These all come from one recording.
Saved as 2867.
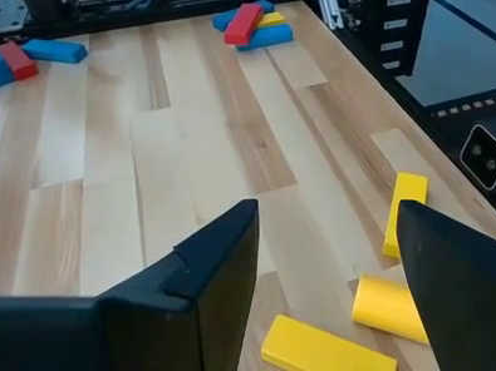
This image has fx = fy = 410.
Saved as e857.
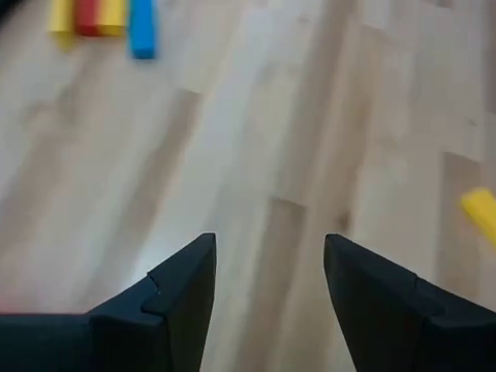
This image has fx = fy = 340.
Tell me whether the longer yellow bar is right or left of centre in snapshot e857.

left

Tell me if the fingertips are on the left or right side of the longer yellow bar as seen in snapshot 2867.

left

